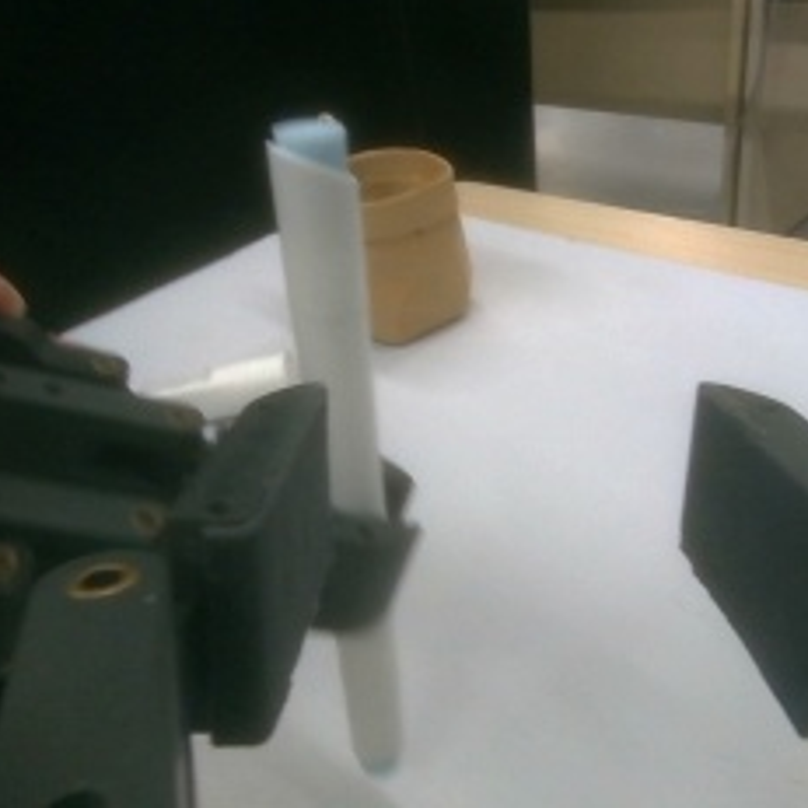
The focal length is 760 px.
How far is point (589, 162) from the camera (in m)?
2.54
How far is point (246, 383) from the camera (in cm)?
34.4
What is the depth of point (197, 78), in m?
0.66
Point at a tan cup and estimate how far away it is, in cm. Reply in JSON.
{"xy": [410, 204], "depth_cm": 34.9}
